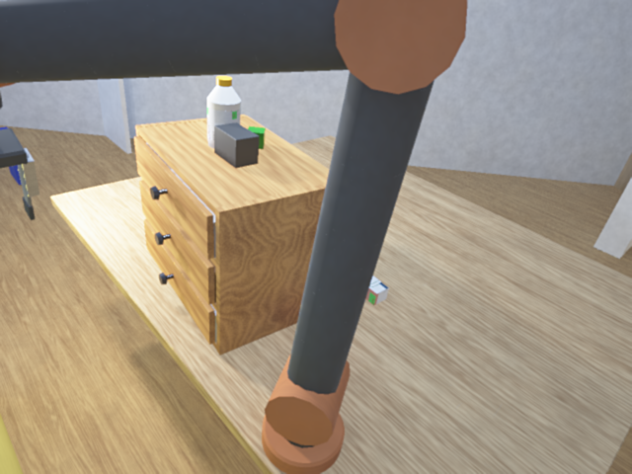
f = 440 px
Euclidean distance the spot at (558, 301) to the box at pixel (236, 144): 900 mm.
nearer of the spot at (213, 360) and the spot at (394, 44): The spot at (394, 44).
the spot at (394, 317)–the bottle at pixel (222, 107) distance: 586 mm.
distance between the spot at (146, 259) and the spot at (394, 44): 903 mm.
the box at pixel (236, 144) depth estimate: 799 mm.
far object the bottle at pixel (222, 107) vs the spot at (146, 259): The spot at (146, 259).
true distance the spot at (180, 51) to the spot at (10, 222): 2419 mm.
